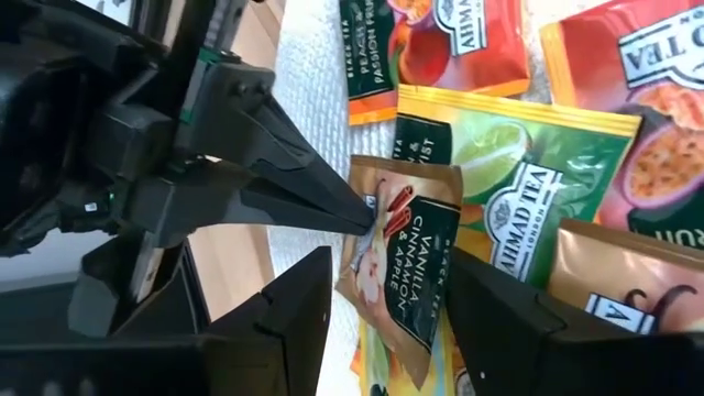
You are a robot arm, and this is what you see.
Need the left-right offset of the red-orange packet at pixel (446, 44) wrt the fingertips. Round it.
right: 2 cm

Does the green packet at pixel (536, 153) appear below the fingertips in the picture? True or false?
false

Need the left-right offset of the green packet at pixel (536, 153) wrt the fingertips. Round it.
right: 4 cm

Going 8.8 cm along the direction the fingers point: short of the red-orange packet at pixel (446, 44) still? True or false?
false

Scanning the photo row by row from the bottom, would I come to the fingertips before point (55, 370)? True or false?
false

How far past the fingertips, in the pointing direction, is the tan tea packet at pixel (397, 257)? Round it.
2 cm

